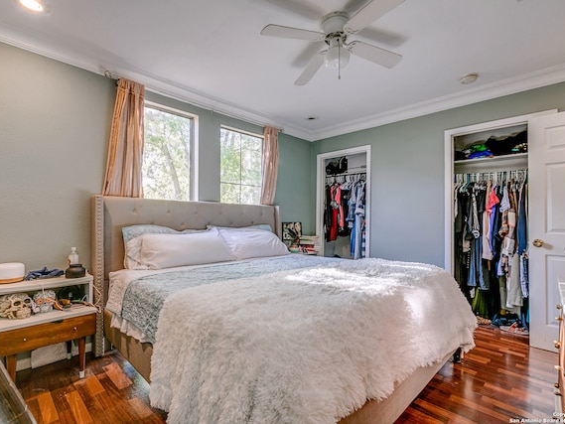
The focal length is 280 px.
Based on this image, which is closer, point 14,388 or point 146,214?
point 14,388

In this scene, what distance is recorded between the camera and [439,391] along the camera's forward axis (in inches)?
73.8

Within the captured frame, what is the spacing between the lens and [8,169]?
6.74 feet

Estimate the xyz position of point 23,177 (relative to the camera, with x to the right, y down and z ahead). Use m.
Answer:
(-2.00, -0.27, 2.11)

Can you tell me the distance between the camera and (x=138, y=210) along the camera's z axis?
2631mm

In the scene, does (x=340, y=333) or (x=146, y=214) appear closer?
(x=340, y=333)

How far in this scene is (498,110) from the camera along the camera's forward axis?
3.01 m

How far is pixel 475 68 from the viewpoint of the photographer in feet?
8.60

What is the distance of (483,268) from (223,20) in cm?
358

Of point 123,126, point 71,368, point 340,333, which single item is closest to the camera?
point 340,333

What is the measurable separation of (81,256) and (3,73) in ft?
4.92

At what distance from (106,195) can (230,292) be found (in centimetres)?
178

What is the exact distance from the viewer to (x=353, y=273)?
1.96 metres

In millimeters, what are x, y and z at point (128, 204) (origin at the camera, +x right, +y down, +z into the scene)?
(-1429, -73, 2567)

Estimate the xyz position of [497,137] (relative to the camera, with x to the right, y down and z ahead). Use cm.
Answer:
(249, -86, 329)

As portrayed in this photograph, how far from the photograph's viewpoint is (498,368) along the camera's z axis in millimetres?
2177

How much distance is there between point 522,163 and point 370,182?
1.64m

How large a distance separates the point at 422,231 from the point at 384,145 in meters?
1.26

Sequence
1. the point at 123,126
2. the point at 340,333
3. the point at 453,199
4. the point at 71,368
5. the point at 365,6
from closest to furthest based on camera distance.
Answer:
the point at 340,333
the point at 365,6
the point at 71,368
the point at 123,126
the point at 453,199

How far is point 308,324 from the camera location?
107 centimetres

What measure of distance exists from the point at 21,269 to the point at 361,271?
2.42m

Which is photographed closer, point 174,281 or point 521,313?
point 174,281

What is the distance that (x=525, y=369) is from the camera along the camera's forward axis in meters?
2.17
